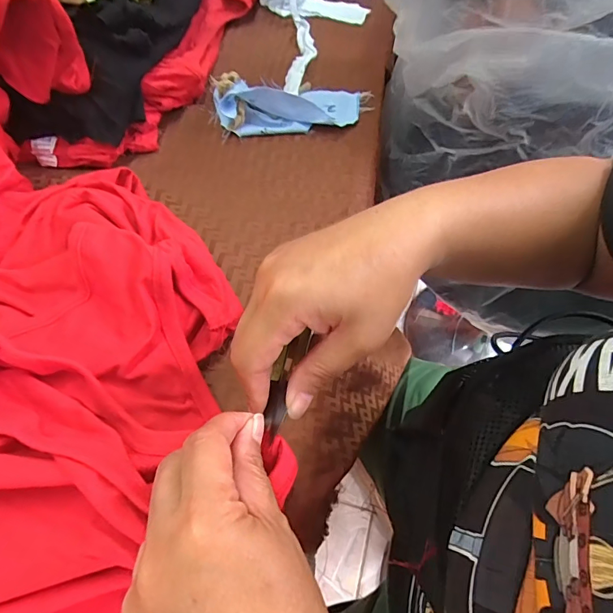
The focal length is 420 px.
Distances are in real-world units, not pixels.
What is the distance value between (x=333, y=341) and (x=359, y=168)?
0.330 m

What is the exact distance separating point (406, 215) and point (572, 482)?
0.473ft

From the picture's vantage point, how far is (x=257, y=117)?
52.1 cm

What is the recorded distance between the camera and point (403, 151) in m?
0.590

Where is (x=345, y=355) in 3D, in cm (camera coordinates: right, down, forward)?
(2.0, 2.5, 21.1)

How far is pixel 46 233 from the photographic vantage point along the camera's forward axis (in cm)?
39.5

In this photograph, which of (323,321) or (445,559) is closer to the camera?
(323,321)

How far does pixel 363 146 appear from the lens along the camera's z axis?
1.676 feet

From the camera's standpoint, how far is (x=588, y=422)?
0.188 metres

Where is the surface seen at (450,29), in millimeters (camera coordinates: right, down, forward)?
(155, -298, 449)

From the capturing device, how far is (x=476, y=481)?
0.267 m

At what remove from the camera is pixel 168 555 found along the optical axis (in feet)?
0.478

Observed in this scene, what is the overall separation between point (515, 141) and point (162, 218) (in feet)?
1.279

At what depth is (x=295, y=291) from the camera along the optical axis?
0.637 feet

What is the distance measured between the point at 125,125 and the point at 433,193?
40.4 cm

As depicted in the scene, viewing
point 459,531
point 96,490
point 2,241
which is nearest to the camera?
point 96,490

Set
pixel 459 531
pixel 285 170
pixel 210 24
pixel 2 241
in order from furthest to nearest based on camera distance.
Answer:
1. pixel 210 24
2. pixel 285 170
3. pixel 2 241
4. pixel 459 531

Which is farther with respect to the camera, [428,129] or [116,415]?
[428,129]

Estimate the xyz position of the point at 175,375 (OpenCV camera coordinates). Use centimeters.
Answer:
(-10.5, 5.5, 33.3)

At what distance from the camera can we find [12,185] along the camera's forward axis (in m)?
0.423

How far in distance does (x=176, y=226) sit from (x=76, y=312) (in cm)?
12.4

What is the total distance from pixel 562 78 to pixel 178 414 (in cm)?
45.2
